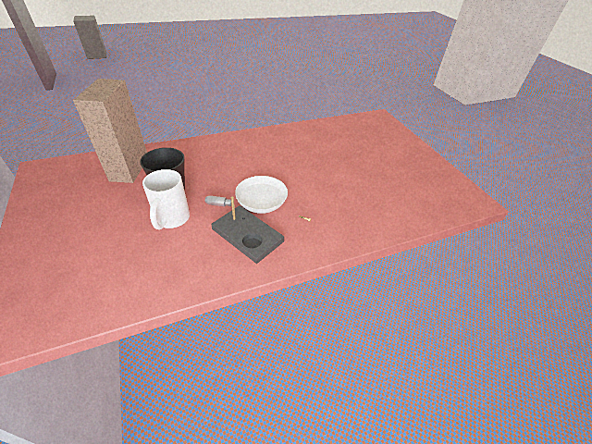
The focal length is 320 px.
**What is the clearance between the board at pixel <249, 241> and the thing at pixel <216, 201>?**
18 millimetres

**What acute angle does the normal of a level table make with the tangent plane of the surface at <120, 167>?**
0°

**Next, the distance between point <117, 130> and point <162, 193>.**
187 millimetres

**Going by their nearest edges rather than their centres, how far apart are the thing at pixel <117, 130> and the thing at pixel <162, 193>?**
113 millimetres

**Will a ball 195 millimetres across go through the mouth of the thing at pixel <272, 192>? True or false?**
false

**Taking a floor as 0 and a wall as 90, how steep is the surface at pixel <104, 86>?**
0°

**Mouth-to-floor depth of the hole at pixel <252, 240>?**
14 millimetres

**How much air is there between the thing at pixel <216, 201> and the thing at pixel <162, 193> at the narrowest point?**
36 millimetres

